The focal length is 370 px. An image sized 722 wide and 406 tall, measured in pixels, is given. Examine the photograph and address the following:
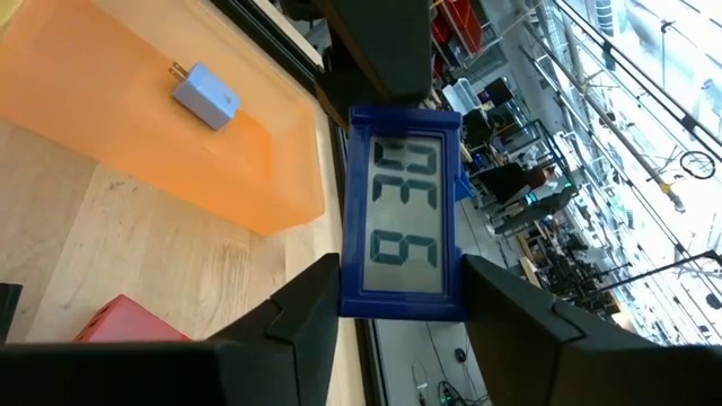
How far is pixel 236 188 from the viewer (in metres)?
0.309

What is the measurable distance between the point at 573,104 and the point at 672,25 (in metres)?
1.427

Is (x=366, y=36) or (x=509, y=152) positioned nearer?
(x=366, y=36)

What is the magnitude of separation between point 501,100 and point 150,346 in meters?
5.439

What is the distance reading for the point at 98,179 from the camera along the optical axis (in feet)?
0.850

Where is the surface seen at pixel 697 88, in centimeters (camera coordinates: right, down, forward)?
(327.2, -113.9, 354.4)

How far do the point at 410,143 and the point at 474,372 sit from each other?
10.776 ft

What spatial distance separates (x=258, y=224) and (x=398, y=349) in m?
2.043

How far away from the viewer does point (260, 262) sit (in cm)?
35.5

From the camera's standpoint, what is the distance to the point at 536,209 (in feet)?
14.889

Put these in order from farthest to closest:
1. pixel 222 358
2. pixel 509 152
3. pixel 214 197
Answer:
1. pixel 509 152
2. pixel 214 197
3. pixel 222 358

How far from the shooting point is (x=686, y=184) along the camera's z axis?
12.595ft

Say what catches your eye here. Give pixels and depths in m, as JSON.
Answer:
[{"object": "blue digital timer", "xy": [403, 211], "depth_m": 0.103}]

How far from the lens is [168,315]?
10.08 inches

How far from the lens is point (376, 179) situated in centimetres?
10.5

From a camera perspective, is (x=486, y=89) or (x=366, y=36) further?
(x=486, y=89)

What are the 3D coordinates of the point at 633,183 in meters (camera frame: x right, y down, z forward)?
(3.290, -0.266, 4.401)

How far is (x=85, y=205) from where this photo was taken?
0.244 metres
